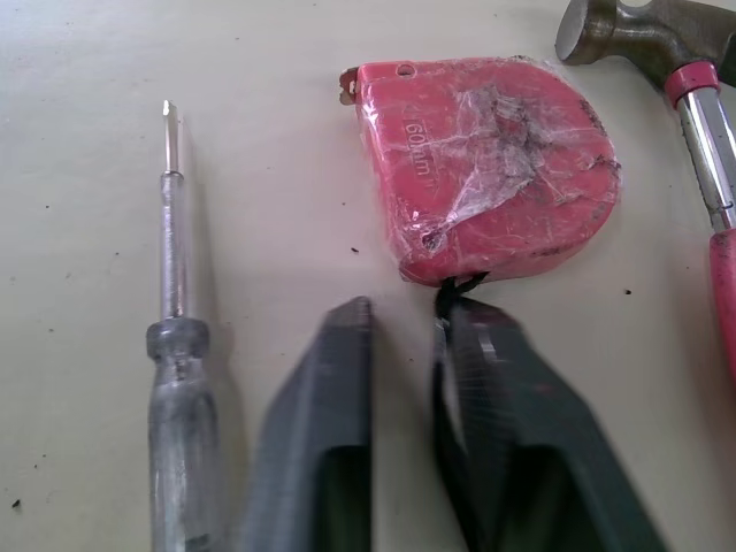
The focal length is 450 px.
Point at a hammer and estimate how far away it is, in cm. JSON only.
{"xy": [681, 40], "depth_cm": 12.3}
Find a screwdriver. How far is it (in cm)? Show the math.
Location: (182, 413)
Edges: (150, 327), (206, 326)
Apparent size = √((206 - 150)² + (327 - 326)²) = 56 px
Physical size ≈ 1.1 cm
Distance = focal length · physical size / apparent size = 450 · 1.1 / 56 = 8.8 cm
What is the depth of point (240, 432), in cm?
8.8
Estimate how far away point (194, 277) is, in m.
0.099
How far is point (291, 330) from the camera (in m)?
0.098
